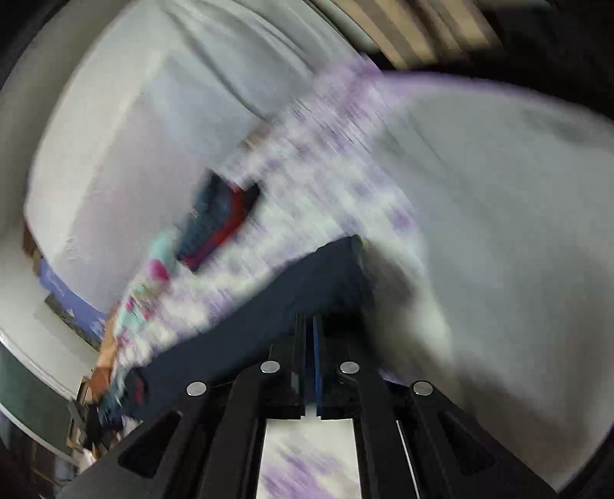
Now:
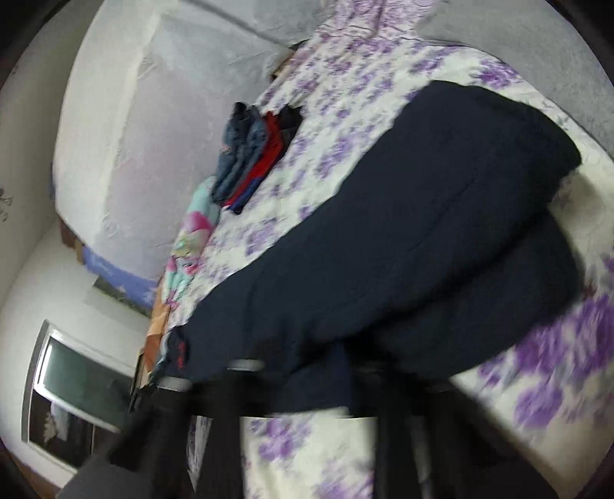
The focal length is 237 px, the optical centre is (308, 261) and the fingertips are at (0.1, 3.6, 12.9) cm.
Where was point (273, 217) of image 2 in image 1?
[226, 286]
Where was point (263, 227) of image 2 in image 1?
[218, 294]
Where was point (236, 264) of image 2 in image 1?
[191, 318]
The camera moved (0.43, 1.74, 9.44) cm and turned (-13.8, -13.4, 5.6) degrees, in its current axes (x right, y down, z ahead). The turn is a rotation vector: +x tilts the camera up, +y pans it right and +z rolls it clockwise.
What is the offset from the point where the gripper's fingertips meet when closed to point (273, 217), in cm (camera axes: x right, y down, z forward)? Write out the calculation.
Match in image 1: (226, 286)
Lens distortion: too large to triangulate
Estimated depth ≈ 31.3 cm
Right of the camera ≈ -4.7 cm
Down from the camera ≈ -6.0 cm
From the fingertips = (right, down, depth) - fingertips = (-4.7, -6.0, 31.3) - (0.1, 3.6, 12.9) = (-4.8, -9.6, 18.4) cm
Between the fingers? no
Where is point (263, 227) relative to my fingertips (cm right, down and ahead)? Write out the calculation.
Match in image 1: (218, 294)
Lens distortion: too large to triangulate
Estimated depth ≈ 32.5 cm
Right of the camera ≈ -6.3 cm
Down from the camera ≈ -4.8 cm
From the fingertips = (right, down, depth) - fingertips = (-6.3, -4.8, 32.5) - (0.1, 3.6, 12.9) = (-6.4, -8.4, 19.6) cm
Between the fingers? no
